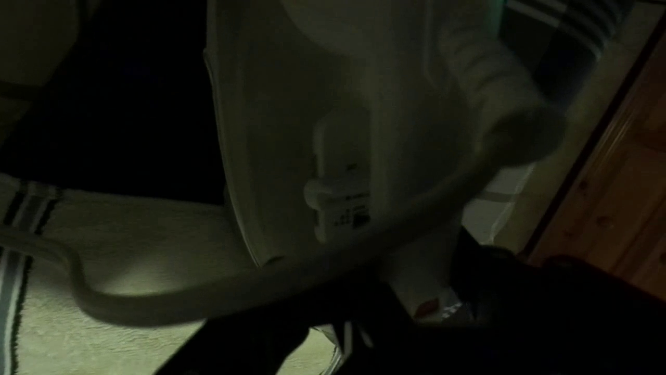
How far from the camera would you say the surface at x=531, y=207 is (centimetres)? about 151.4 centimetres
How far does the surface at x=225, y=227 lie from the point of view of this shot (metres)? about 0.240 metres
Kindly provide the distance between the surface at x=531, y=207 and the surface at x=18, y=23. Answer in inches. about 64.4 inches
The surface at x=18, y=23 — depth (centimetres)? about 17.4 centimetres
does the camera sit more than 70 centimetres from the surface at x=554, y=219 yes
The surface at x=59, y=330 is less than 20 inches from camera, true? yes
